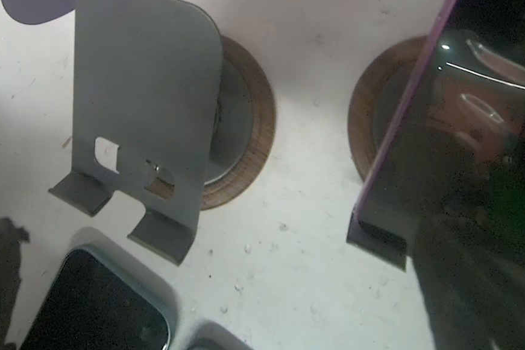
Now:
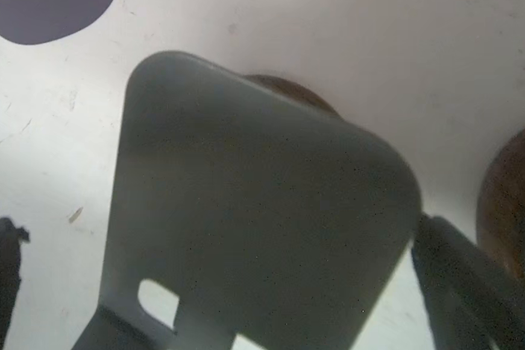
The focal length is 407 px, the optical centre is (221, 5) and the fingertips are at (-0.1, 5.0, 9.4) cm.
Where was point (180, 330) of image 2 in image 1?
[120, 171]
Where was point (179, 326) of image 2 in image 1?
[119, 168]
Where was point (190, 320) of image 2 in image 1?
[125, 160]
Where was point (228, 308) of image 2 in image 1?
[142, 141]
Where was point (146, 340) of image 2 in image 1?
[102, 185]
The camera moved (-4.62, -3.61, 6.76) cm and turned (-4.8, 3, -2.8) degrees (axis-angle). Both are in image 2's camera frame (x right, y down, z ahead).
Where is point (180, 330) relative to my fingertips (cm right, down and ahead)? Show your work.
Match in image 1: (120, 171)
Lens distortion: small
Without the rotation = (120, 171) rotated by (4.8, -3, 2.8) degrees = (93, 129)
Disparity in y = 129 - 330 = -201 px
Pixels from centre = 129 - 5 = 124 px
Depth = (focal length * move down - pixels from centre * move ahead) / disparity = (407 * (-3.61) - 124 * 6.76) / (-201) = (-1469.27 - 838.24) / (-201) = -2307.51 / (-201) = 11.5 cm
Right of the camera: about -1.2 cm
Down from the camera: about 8.6 cm
From the fingertips = (right, down, depth) - fingertips = (-1.2, 8.6, 11.5) - (-0.1, 5.0, 9.4) = (-1.1, 3.6, 2.1) cm
Is that point where the fingertips would close? no
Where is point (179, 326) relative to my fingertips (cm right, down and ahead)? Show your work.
Match in image 1: (119, 168)
Lens distortion: small
Without the rotation = (119, 168) rotated by (4.8, -3, 2.8) degrees = (92, 126)
Disparity in y = 126 - 326 = -200 px
Pixels from centre = 126 - 5 = 121 px
Depth = (focal length * move down - pixels from centre * move ahead) / disparity = (407 * (-3.61) - 121 * 6.76) / (-200) = (-1469.27 - 817.96) / (-200) = -2287.23 / (-200) = 11.4 cm
Right of the camera: about -1.2 cm
Down from the camera: about 8.4 cm
From the fingertips = (right, down, depth) - fingertips = (-1.2, 8.4, 11.4) - (-0.1, 5.0, 9.4) = (-1.1, 3.4, 2.0) cm
Is that point where the fingertips would close? no
